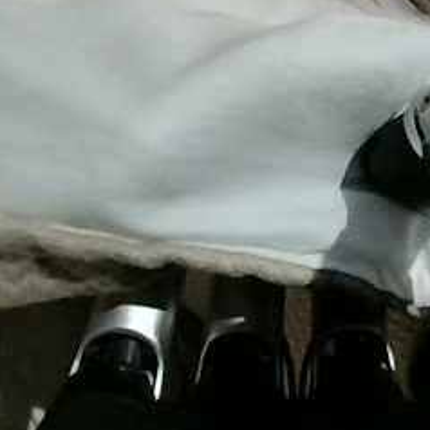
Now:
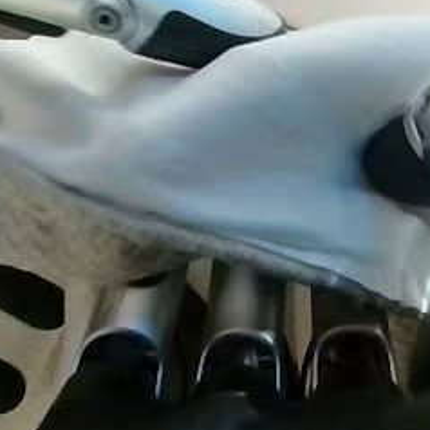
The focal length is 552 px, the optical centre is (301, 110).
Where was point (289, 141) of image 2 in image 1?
moved
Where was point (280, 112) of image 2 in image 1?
moved
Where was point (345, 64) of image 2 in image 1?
moved
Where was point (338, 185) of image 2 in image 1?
moved
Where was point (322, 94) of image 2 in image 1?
moved
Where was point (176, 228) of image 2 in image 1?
moved
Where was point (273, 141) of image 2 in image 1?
moved
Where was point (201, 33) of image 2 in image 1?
moved
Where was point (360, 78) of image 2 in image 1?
moved
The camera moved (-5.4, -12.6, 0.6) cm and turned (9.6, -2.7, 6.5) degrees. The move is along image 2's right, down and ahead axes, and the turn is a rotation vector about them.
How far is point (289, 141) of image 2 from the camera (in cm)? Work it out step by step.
Same point in image 1: it moved, so can't triangulate
Depth ≈ 9.7 cm
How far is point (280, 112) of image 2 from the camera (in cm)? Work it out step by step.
Same point in image 1: it moved, so can't triangulate
Depth ≈ 9.3 cm
